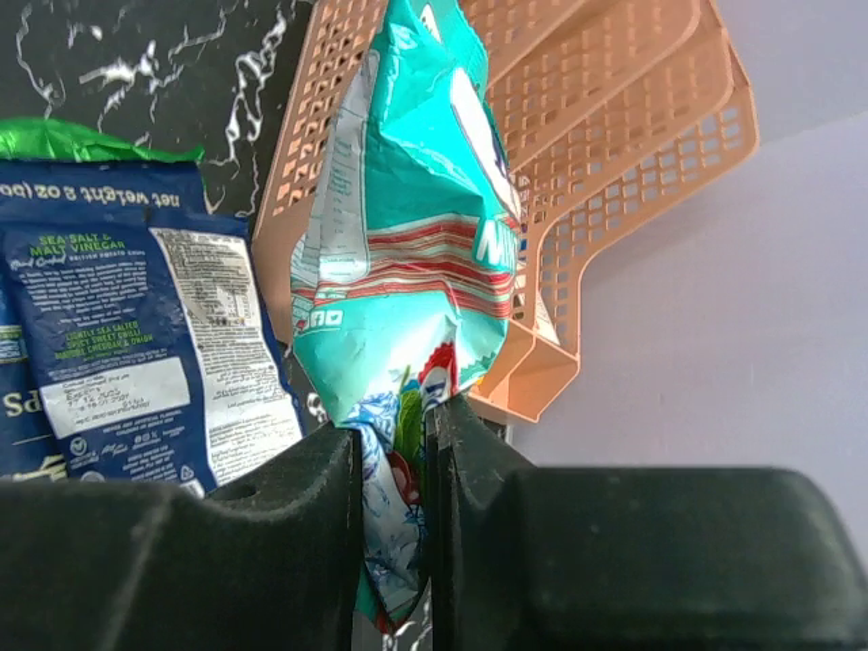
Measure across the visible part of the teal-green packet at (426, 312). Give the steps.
Real span ≈ 5.2 cm
Edge pixels: (292, 293), (509, 324)
Apparent span = sqrt((509 - 292)^2 + (324 - 293)^2) = 219 px
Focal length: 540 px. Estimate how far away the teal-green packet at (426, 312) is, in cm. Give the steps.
Depth = focal length * real span / apparent span = 540 * 5.2 / 219 = 12.8 cm
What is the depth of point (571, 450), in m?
0.577
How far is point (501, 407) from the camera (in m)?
0.515
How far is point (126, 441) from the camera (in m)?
0.245
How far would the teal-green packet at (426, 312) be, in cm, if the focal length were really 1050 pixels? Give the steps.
Depth = focal length * real span / apparent span = 1050 * 5.2 / 219 = 24.9 cm
